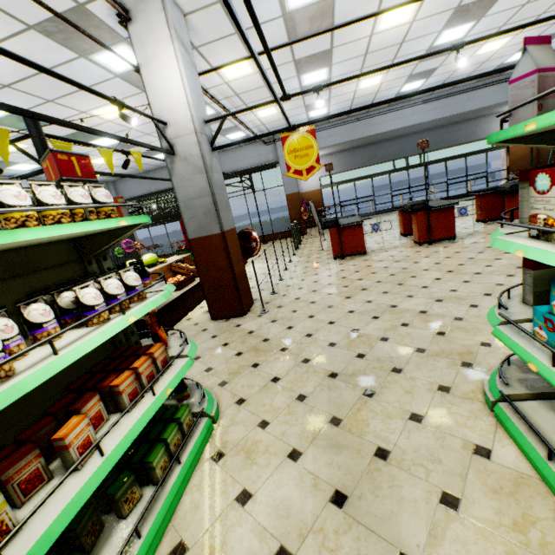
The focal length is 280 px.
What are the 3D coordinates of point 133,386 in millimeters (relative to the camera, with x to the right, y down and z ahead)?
(-942, 715, 1822)

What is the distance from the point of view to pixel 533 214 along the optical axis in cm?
146

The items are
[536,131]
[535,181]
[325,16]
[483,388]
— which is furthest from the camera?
[325,16]

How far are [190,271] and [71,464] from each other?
5.90 meters

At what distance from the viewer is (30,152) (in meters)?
8.82

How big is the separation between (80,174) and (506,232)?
3.06 m

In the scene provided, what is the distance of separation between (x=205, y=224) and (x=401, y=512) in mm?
4280

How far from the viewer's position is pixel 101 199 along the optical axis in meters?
1.80

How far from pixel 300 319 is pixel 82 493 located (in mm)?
3403

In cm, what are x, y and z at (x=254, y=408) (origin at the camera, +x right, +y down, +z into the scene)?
(-22, 126, 265)

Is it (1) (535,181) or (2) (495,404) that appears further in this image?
(2) (495,404)

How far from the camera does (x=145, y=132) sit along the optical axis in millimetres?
9242

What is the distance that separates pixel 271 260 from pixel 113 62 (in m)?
6.39

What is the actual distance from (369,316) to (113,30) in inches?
239

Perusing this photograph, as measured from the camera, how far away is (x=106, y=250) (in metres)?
2.27

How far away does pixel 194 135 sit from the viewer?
14.1ft

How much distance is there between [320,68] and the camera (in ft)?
24.1

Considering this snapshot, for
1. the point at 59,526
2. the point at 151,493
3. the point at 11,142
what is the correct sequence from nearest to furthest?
the point at 59,526
the point at 151,493
the point at 11,142

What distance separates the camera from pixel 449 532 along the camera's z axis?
1448mm

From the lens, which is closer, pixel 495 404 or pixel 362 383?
pixel 495 404

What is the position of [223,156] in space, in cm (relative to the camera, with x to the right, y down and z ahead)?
(-281, -628, 1441)

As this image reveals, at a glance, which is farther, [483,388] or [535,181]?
[483,388]

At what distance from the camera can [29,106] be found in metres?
6.14
